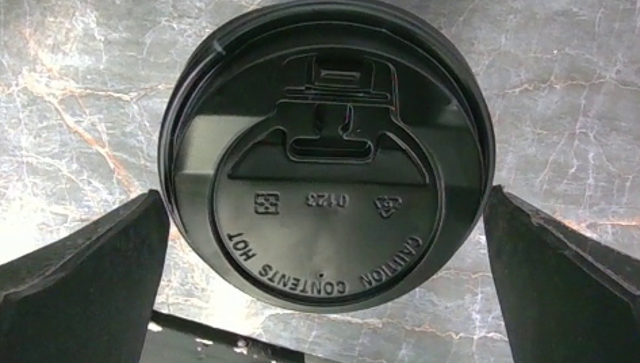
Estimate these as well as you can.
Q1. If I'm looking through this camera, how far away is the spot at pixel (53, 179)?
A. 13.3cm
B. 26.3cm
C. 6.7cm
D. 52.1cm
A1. B. 26.3cm

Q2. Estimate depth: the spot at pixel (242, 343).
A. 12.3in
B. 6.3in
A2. A. 12.3in

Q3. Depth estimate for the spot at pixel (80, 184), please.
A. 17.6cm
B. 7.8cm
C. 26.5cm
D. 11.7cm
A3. C. 26.5cm

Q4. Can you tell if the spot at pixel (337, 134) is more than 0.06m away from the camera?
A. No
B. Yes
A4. B. Yes

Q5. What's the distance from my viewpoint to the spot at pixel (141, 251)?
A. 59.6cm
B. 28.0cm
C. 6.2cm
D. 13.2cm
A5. D. 13.2cm

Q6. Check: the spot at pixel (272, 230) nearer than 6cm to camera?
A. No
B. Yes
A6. A. No

